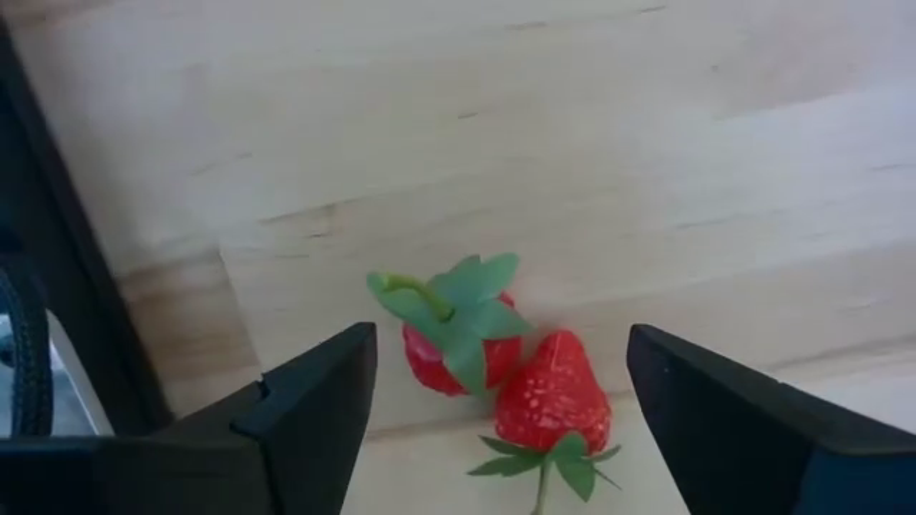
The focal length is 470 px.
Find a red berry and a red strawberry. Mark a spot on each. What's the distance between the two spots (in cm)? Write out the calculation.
Red berry: pixel (551, 401), depth ≈ 12.1 cm
Red strawberry: pixel (504, 349), depth ≈ 12.0 cm
Gap across the image ≈ 1.9 cm
Depth gap = 12.1 - 12.0 = 0.1 cm
Straight-line distance = √(gap across the image² + depth gap²) = √(1.9² + 0.1²) = 1.9 cm
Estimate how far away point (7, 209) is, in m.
0.12
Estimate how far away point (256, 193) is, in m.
0.13
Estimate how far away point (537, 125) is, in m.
0.12
